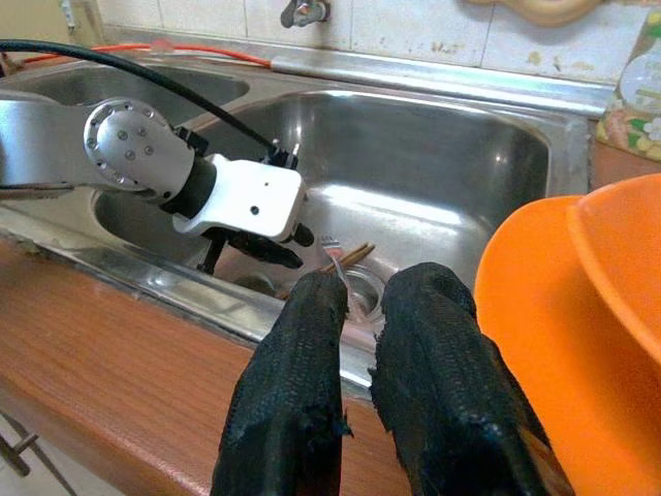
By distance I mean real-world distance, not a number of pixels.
[request] How far is point x=483, y=128 away from point x=136, y=424? Reply in plain English.
[reply] The estimated distance from point x=136, y=424 to point x=483, y=128 is 17.1 in.
[request] point x=430, y=222 vs point x=534, y=166, which is further away
Reply in plain English.
[reply] Comparing how far point x=430, y=222 and point x=534, y=166 are from the camera, the farther is point x=430, y=222.
[request] What's the distance to point x=585, y=110 from the camera position? Reply in plain English.
[reply] The distance between the camera and point x=585, y=110 comes out to 17.9 in.
